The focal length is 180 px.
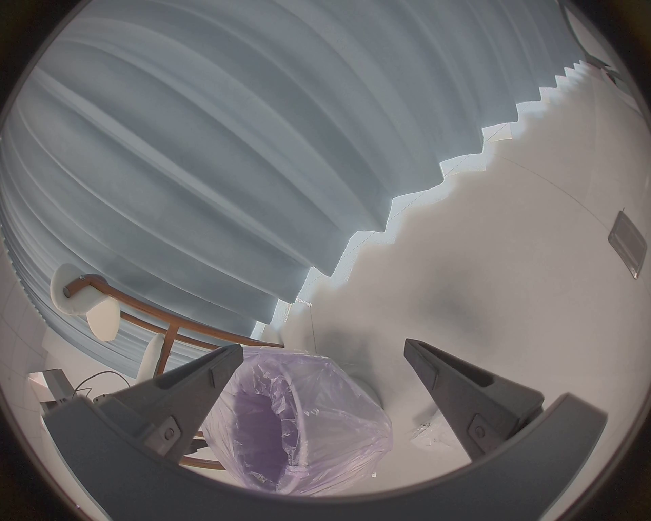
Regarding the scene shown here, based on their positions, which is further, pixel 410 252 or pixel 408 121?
pixel 410 252

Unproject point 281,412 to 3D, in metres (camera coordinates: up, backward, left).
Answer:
(-0.186, -0.170, 0.053)

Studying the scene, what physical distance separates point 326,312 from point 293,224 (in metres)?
0.288

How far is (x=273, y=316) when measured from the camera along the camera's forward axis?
2.287 ft

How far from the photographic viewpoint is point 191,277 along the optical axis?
49.7cm

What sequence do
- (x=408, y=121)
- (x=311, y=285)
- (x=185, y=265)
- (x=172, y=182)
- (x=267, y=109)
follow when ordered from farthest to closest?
(x=311, y=285)
(x=185, y=265)
(x=172, y=182)
(x=408, y=121)
(x=267, y=109)

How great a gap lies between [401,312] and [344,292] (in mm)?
192

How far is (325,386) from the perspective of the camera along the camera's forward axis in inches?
6.63

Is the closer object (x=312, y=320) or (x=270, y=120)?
(x=270, y=120)

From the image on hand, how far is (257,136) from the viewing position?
33.7 centimetres

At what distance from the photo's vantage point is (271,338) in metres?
0.692

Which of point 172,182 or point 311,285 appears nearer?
point 172,182

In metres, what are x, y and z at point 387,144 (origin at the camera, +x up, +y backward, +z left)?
(0.289, -0.374, -0.154)

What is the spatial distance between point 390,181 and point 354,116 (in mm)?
221

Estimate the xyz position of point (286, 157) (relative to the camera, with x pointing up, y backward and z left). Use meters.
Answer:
(0.249, -0.383, 0.093)

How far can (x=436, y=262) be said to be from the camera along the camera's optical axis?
1.196 feet

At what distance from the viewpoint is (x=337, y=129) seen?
1.193 ft

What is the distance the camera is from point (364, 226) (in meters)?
0.535

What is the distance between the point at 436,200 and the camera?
42.2cm

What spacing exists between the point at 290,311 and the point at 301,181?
489mm

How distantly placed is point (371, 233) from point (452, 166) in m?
0.334

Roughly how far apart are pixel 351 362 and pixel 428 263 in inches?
12.09

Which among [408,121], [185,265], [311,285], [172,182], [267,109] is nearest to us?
[267,109]
